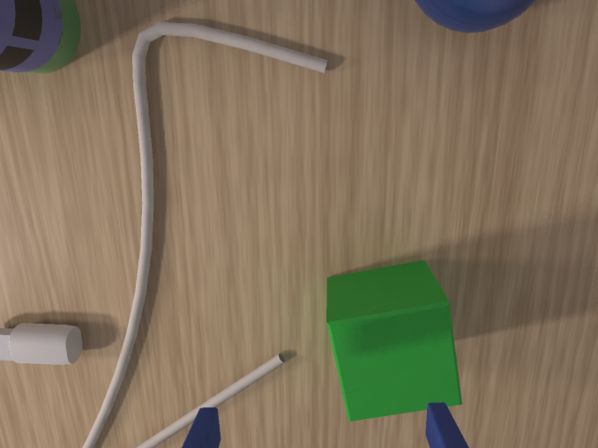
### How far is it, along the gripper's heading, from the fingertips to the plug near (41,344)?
It's 7.4 centimetres.

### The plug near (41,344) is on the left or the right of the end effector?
Hmm, left.

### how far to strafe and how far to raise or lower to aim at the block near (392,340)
Jog 3.0 centimetres right and 1.5 centimetres up.

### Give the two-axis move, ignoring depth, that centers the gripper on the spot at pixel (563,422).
Approximately 14.5 centimetres right and 7.1 centimetres down.

